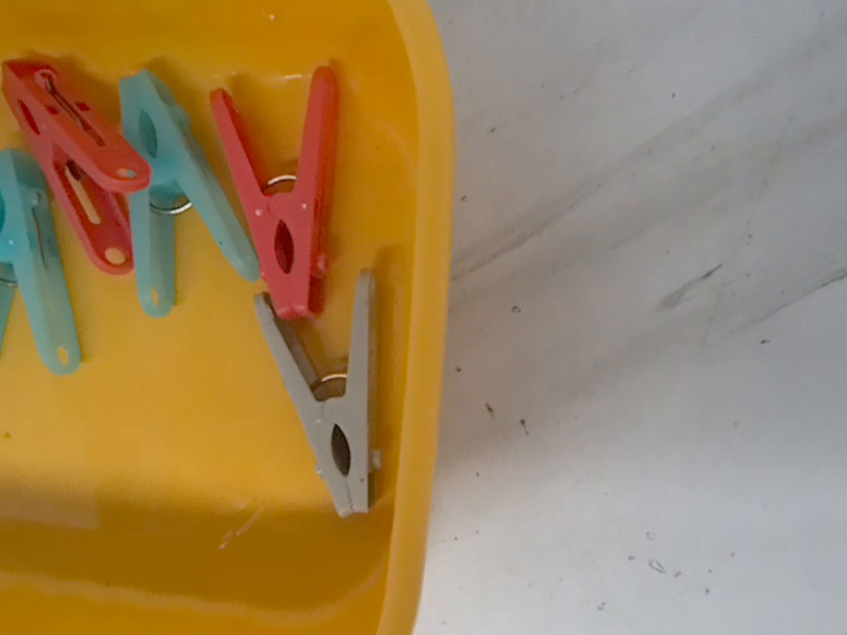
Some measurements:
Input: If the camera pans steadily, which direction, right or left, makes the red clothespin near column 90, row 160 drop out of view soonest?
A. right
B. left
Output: A
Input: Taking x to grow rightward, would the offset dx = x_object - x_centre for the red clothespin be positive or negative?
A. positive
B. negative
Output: B
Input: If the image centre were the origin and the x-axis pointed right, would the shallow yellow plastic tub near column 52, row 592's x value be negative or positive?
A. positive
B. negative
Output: B
